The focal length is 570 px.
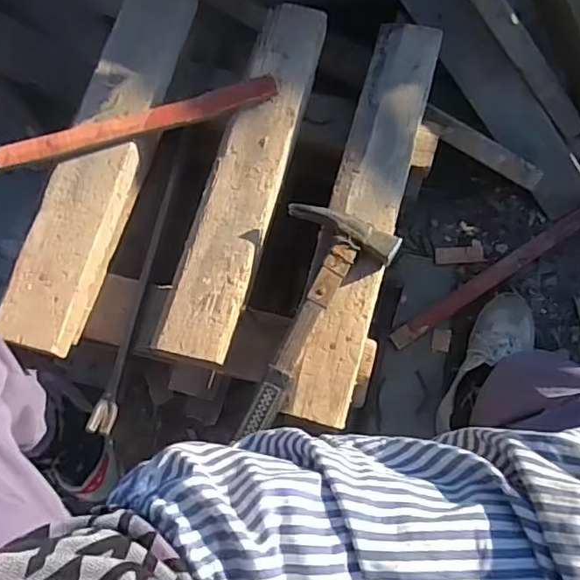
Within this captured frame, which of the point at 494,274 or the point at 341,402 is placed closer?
the point at 341,402

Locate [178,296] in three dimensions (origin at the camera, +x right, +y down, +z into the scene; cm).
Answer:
(-13.2, 0.7, 68.8)

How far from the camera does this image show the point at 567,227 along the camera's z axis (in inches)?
36.74

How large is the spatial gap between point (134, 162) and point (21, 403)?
0.320 metres

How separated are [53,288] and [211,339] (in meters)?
0.203

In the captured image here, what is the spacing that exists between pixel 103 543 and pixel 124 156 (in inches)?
22.69

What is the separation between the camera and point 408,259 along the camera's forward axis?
0.963 m

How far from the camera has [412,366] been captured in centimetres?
94.0

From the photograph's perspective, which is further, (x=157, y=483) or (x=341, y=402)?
(x=341, y=402)

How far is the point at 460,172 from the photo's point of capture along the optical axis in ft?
3.240

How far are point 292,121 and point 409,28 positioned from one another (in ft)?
0.678

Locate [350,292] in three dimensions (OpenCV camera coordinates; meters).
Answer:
(0.072, 0.003, 0.668)

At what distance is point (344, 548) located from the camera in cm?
25.1

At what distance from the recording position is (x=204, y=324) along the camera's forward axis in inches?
26.67

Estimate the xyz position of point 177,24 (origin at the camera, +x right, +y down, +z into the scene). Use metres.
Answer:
(-0.151, -0.358, 0.773)

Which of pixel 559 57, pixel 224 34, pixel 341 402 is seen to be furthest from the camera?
pixel 559 57

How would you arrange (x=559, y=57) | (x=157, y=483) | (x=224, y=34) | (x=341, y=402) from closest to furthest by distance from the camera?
1. (x=157, y=483)
2. (x=341, y=402)
3. (x=224, y=34)
4. (x=559, y=57)

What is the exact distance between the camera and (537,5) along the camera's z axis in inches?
34.28

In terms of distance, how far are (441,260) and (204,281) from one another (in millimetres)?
467

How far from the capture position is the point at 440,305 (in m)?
0.945

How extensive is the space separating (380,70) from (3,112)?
2.209 feet

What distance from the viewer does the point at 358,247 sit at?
25.83 inches
